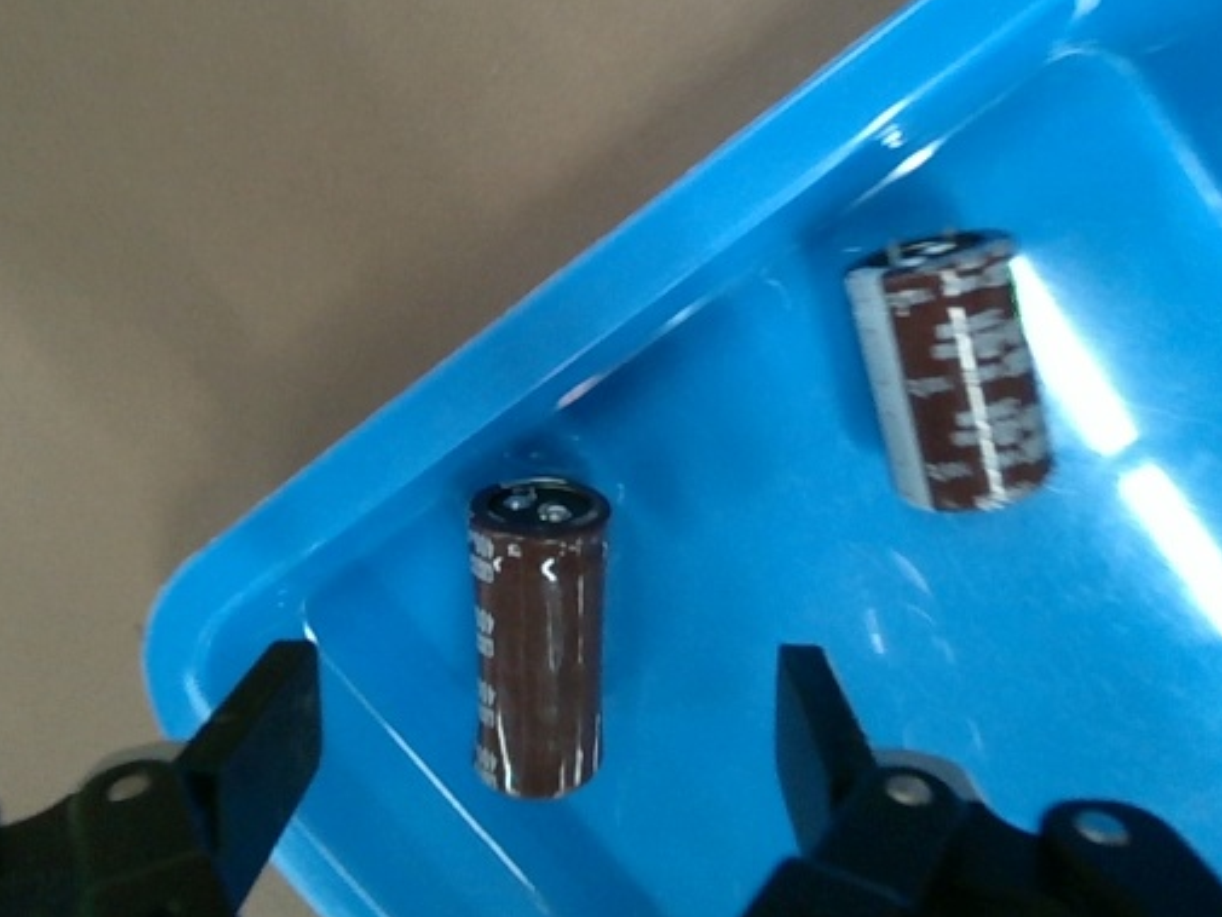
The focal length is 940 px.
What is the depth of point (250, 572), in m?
0.187
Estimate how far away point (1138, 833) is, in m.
0.098
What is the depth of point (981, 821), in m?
0.109
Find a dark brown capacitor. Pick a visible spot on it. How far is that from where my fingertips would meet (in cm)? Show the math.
Where the fingertips would meet: at (546, 708), depth ≈ 16.4 cm
Dark brown capacitor: at (535, 531), depth ≈ 18.1 cm
Forward = object depth − fingertip depth = 18.1 − 16.4 = 1.7 cm
Right of the fingertips ≈ -0.3 cm
Down from the fingertips ≈ -2.8 cm
Total distance = √(forward² + right² + down²) = √(1.7² + (-0.3)² + (-2.8)²) = 3.3 cm
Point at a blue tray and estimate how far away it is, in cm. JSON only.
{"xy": [1133, 88], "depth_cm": 17.2}
